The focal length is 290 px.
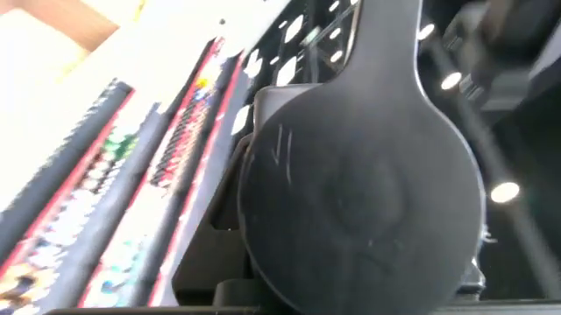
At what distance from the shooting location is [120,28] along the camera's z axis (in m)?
0.75
